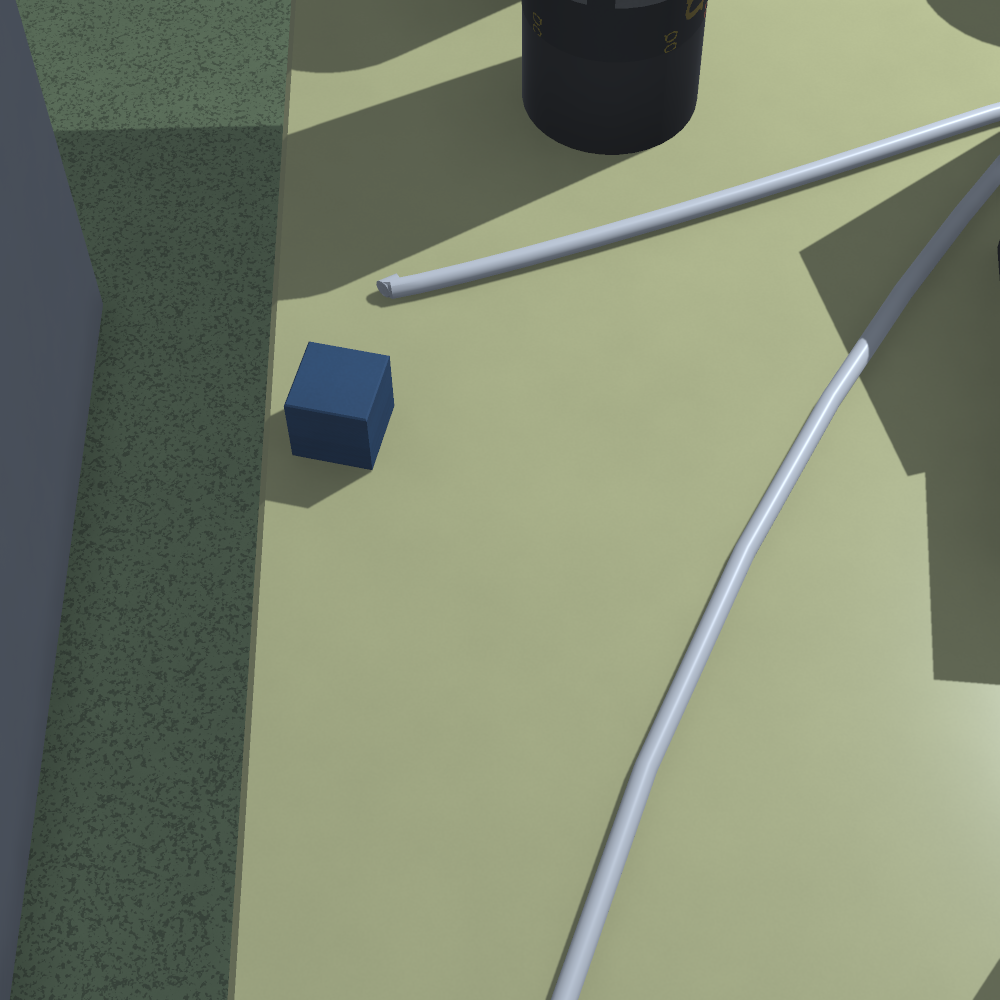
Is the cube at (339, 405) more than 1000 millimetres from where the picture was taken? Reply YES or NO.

NO.

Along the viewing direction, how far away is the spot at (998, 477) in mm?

526

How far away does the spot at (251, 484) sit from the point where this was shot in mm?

1445

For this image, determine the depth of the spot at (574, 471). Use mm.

529

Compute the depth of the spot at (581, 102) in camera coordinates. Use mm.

587

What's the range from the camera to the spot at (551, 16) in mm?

566

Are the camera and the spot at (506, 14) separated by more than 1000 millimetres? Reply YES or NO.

NO.

